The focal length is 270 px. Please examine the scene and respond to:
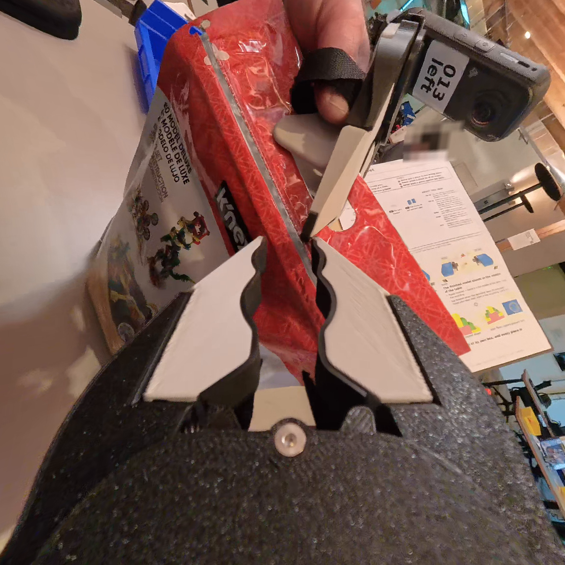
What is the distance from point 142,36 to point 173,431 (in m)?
0.70

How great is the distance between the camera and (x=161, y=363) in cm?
7.2

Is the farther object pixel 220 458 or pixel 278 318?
pixel 278 318

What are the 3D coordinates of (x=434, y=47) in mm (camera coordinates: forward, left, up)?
(169, -103, 160)

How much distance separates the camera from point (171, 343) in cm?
7.8

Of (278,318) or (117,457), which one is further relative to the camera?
(278,318)

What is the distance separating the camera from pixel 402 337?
0.256ft

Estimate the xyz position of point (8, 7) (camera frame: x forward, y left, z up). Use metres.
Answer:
(0.375, 0.389, 0.394)

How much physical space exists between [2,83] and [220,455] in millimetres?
543

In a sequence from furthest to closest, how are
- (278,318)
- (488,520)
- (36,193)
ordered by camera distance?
(36,193) > (278,318) > (488,520)

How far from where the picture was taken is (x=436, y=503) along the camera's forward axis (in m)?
0.04

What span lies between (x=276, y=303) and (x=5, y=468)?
0.961 ft

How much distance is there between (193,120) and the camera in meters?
0.16

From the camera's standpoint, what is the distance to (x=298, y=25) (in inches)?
6.53

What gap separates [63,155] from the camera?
1.214ft

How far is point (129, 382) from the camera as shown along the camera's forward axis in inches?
2.68

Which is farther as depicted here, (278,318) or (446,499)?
(278,318)

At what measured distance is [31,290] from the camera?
30.0 cm

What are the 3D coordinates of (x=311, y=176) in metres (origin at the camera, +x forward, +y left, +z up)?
(0.168, -0.019, 0.069)

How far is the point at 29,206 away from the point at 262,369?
0.35 m

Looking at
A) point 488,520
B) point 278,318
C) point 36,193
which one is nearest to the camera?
point 488,520

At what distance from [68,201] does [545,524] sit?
47.0 centimetres

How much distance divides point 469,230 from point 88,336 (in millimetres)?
646
